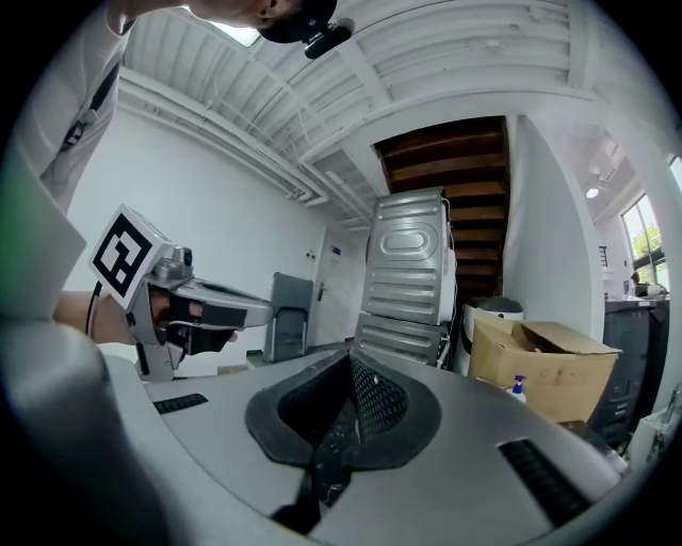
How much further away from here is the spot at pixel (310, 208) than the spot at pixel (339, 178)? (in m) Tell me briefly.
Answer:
Around 0.69 m, I think.
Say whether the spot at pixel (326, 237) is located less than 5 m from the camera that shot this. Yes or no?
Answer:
yes
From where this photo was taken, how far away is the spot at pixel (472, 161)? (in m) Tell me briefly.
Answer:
Its depth is about 1.05 m.
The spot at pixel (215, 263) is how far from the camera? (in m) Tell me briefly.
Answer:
Around 1.40 m.
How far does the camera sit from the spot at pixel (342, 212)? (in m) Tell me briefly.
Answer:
That's 2.87 m.
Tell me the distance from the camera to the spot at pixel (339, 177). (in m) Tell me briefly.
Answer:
1.70 m.
